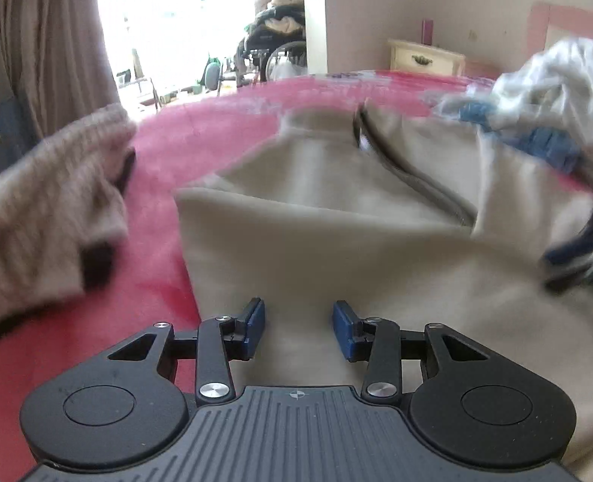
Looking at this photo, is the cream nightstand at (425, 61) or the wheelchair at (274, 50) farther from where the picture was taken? wheelchair
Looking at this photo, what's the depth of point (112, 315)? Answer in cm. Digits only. 16.5
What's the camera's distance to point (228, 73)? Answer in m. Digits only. 1.914
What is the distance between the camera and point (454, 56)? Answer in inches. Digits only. 38.8
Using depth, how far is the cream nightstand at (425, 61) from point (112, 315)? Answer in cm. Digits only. 162.6
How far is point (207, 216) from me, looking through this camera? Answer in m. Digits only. 0.197
